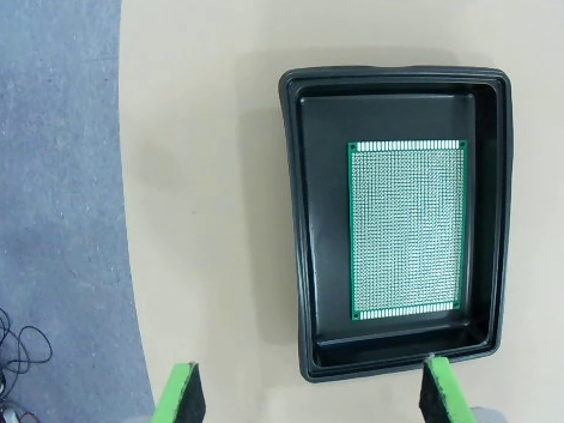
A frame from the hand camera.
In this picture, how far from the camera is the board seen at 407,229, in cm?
28.2 cm

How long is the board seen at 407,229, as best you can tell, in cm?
12.0 cm

